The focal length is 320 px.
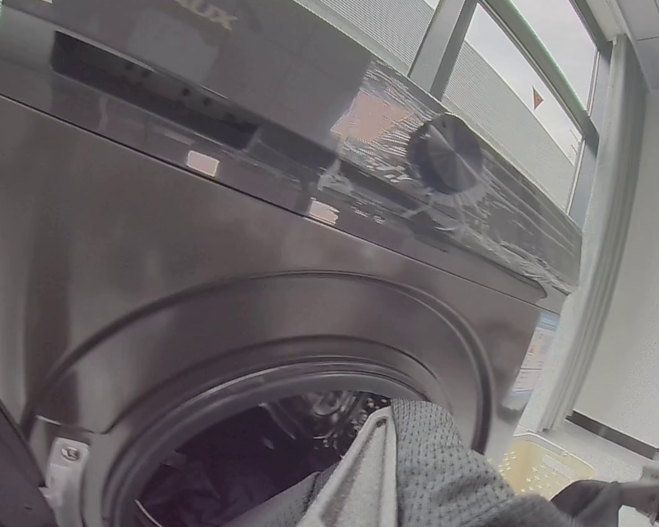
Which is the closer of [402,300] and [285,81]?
[285,81]

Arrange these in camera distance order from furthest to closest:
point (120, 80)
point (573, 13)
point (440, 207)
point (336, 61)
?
point (573, 13) > point (440, 207) > point (336, 61) > point (120, 80)

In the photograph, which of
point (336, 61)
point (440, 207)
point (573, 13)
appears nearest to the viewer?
point (336, 61)

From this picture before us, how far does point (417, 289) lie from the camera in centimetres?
24.0

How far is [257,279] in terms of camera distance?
19.4cm

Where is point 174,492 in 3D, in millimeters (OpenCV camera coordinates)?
(-221, 307, 377)

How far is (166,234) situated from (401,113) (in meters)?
0.16

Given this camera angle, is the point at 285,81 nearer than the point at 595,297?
Yes

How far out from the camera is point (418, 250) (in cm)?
23.0

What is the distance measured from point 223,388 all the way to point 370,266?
12.5 centimetres

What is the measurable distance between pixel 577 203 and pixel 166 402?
219.4 centimetres

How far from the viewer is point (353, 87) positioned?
18.4 centimetres

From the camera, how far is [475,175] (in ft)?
0.72

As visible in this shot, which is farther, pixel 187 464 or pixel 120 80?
pixel 187 464

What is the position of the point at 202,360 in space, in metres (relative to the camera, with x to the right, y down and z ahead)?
(-0.079, 0.060, 0.195)

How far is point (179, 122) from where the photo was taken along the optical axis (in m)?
0.15

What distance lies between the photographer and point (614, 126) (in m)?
1.42

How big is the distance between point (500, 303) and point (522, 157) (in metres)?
1.43

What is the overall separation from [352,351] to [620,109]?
2396mm

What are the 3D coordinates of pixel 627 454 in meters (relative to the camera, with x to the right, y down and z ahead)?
(1.757, 1.263, 1.283)

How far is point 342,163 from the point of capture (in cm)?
18.7

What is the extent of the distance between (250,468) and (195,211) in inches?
16.43

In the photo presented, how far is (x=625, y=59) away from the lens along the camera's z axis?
4.484 ft
